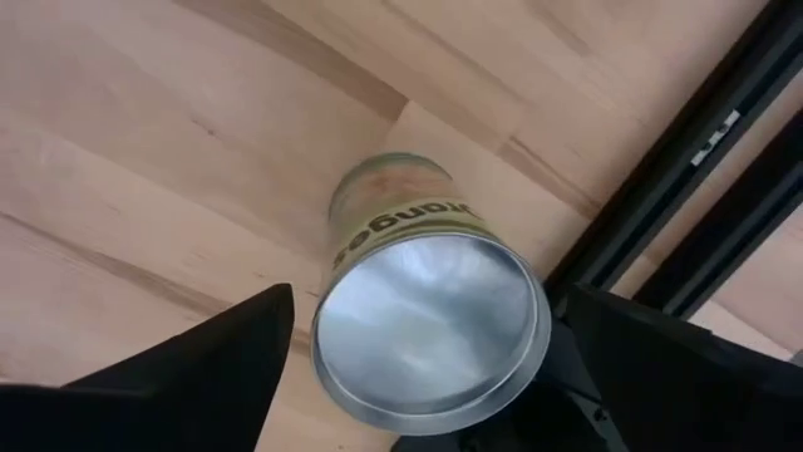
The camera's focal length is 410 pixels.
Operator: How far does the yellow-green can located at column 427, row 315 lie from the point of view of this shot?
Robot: 12.3 centimetres.
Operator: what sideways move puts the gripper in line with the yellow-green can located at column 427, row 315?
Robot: Left: 0.2 centimetres.
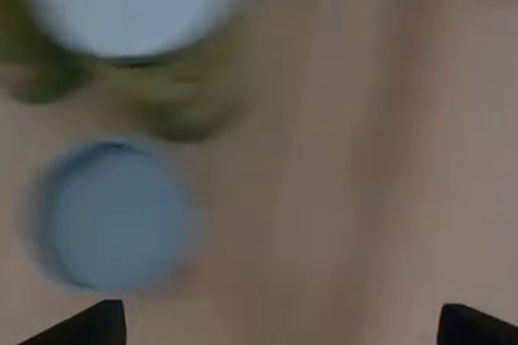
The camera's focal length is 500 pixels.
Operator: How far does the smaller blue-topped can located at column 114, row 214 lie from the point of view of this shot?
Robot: 19.4 centimetres.
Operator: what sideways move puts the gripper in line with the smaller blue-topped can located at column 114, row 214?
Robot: Left: 6.2 centimetres.
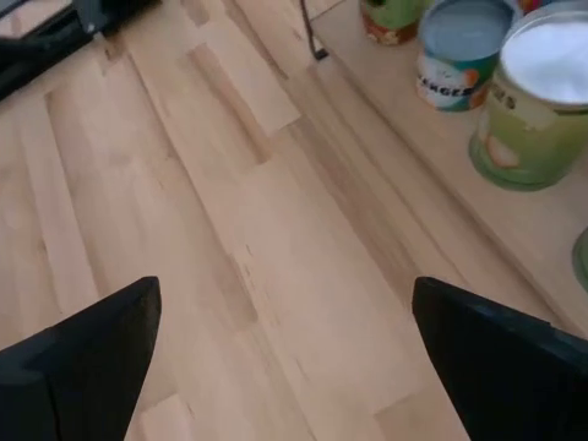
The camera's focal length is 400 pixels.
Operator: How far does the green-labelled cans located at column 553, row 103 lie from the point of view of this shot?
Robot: 20.1 centimetres.
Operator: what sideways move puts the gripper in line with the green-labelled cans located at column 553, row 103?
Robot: Right: 14.0 centimetres.
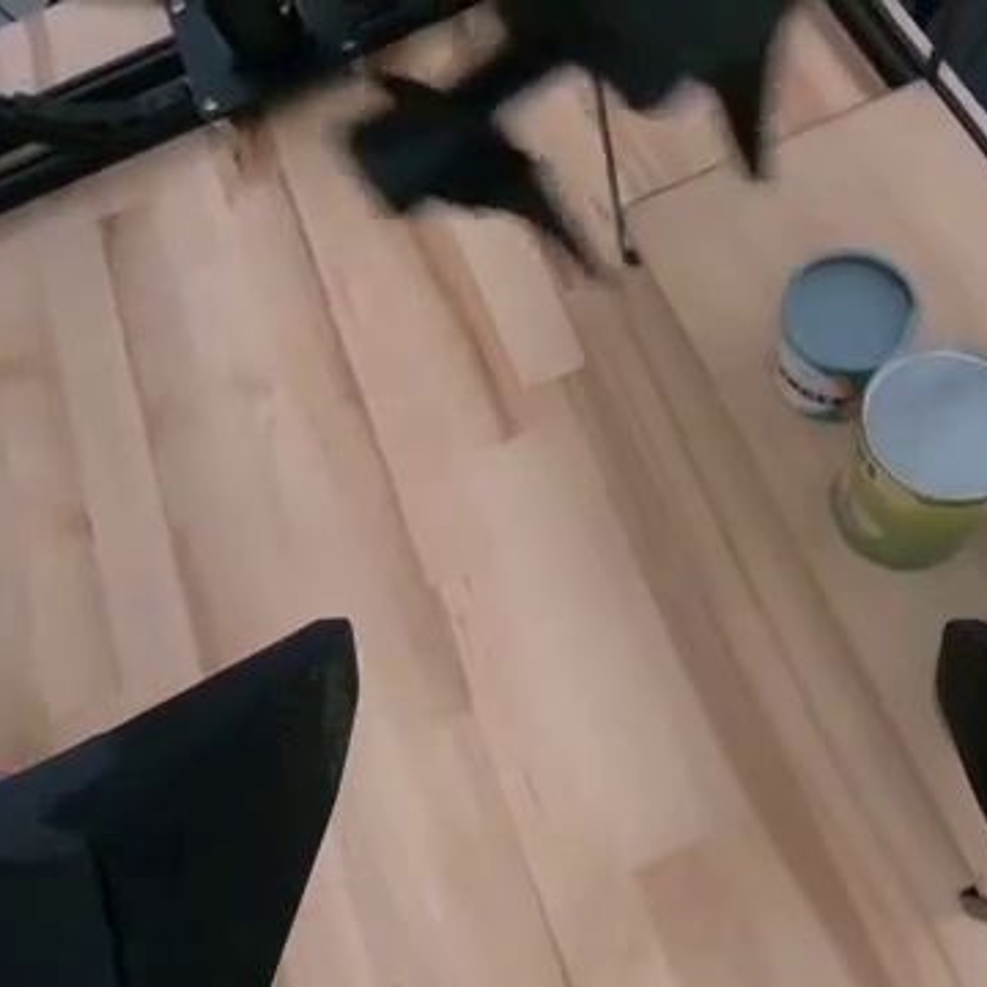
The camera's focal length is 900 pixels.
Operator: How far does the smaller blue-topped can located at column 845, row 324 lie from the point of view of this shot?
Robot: 41.6 centimetres.
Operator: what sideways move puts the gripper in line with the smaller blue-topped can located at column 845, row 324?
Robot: Right: 11.3 centimetres.
